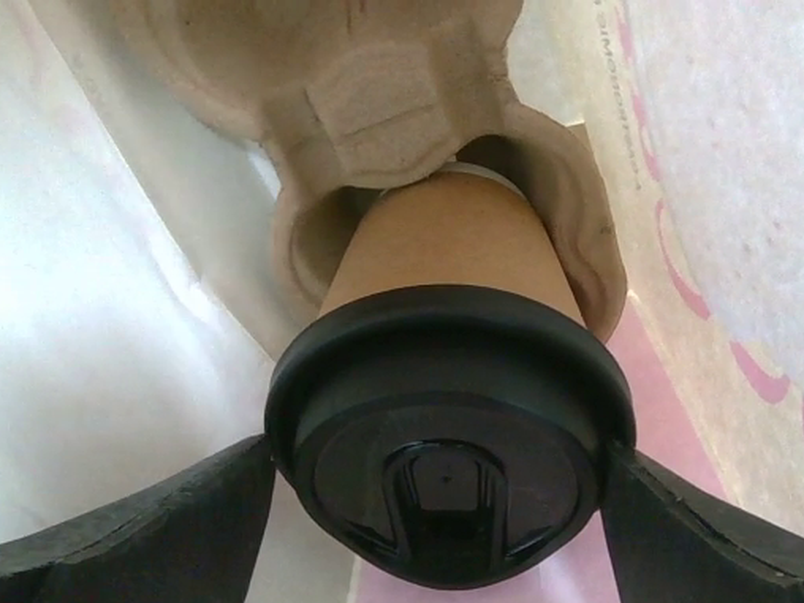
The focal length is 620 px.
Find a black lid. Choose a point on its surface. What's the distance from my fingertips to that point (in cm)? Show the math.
Where the fingertips would meet: at (431, 454), depth ~ 14.9 cm
Black lid: at (443, 418), depth ~ 12.3 cm
Ahead = object depth - fingertip depth = 12.3 - 14.9 = -2.6 cm
Right of the fingertips ~ 0.3 cm
Down from the fingertips ~ -1.0 cm
Straight-line distance = sqrt(ahead**2 + right**2 + down**2) = sqrt((-2.6)**2 + 0.3**2 + (-1.0)**2) = 2.8 cm
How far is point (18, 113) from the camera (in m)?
0.175
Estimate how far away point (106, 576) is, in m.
0.080
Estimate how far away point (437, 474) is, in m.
0.134
